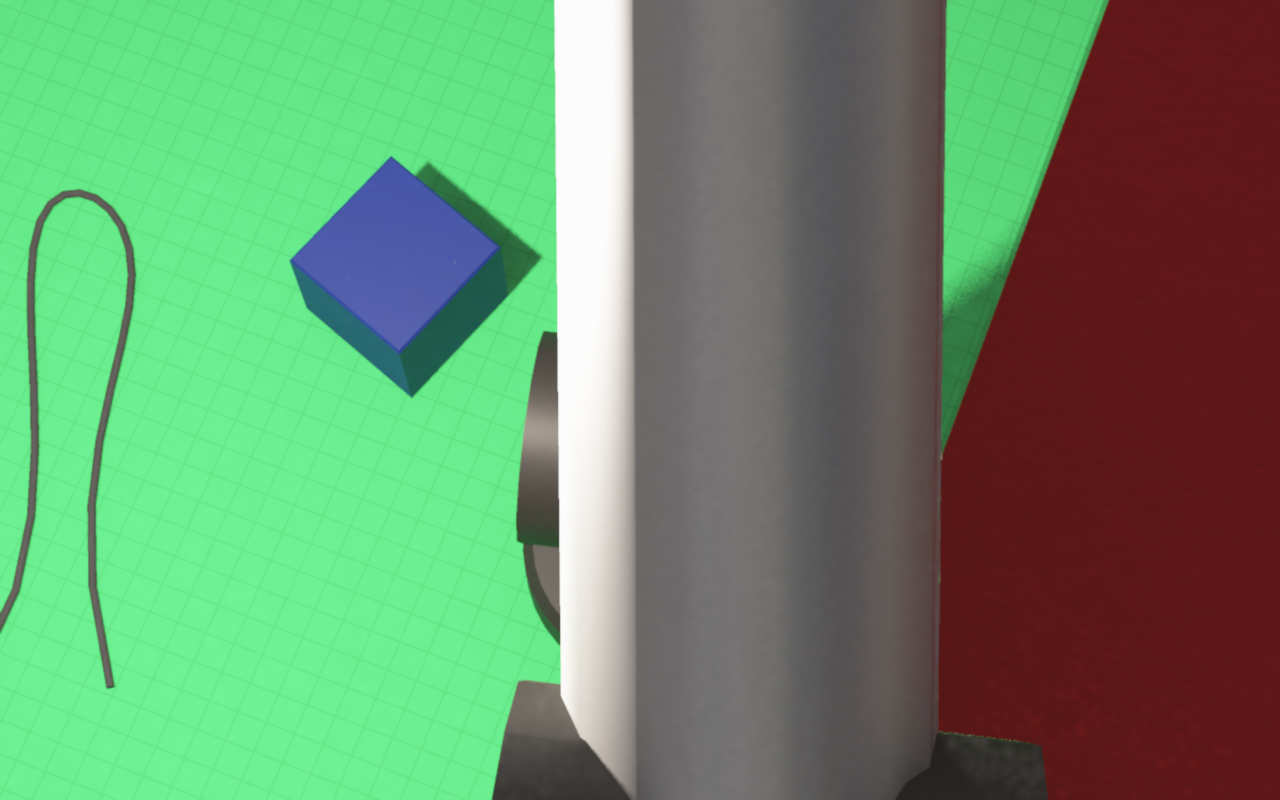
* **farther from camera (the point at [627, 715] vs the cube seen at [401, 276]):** the cube seen at [401, 276]
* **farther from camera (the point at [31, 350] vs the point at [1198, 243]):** the point at [1198, 243]
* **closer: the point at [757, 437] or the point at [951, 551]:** the point at [757, 437]
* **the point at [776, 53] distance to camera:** 14 inches
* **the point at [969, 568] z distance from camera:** 79 inches
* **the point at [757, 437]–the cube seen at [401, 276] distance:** 27 inches
